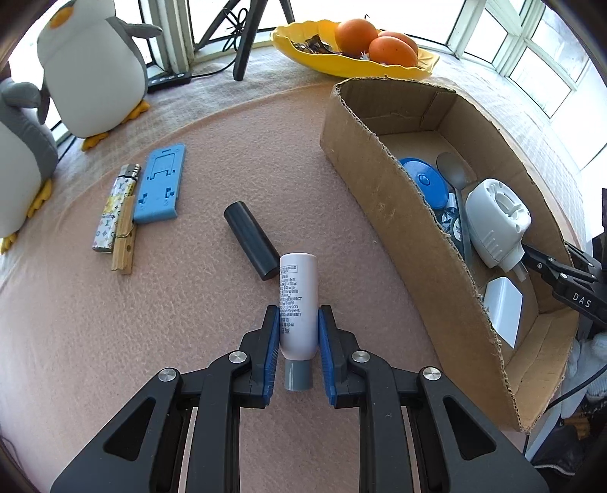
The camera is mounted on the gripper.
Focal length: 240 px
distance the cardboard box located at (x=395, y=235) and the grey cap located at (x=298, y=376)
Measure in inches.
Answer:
approx. 3.8 inches
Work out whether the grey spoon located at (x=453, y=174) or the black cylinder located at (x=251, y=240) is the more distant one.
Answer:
the grey spoon
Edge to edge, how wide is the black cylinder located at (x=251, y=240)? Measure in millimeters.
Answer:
approx. 16 millimeters
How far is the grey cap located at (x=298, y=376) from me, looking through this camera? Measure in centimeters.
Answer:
approx. 10.9 centimeters
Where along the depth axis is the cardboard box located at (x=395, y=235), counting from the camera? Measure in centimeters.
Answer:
approx. 13.1 centimeters
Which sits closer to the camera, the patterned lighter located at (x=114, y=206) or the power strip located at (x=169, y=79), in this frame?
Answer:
the patterned lighter
